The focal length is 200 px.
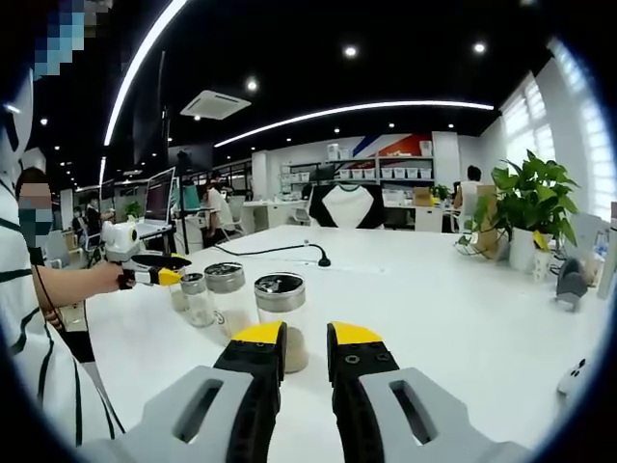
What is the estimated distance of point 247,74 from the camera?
7.175 feet

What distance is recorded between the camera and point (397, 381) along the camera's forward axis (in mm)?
53

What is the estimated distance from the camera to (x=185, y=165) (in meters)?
1.760

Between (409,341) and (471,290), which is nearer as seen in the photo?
(409,341)

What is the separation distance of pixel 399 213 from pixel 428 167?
1.846 m

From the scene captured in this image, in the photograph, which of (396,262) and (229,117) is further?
(229,117)

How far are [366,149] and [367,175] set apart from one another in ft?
2.521

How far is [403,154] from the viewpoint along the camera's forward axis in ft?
14.196

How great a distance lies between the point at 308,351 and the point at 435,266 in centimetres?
44.8

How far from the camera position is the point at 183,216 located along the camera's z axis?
174.4 cm

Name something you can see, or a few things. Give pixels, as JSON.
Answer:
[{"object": "lidded glass shaker", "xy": [293, 313]}]

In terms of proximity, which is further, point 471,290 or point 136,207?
point 136,207

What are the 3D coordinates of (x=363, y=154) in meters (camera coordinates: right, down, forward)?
(1.509, -2.017, 4.960)

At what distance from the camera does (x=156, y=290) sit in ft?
1.333

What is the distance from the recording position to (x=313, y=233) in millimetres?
1040

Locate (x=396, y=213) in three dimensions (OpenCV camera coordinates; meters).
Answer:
(1.637, -0.323, 3.448)

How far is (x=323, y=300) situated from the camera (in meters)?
0.393

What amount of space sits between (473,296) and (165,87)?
11.562 ft
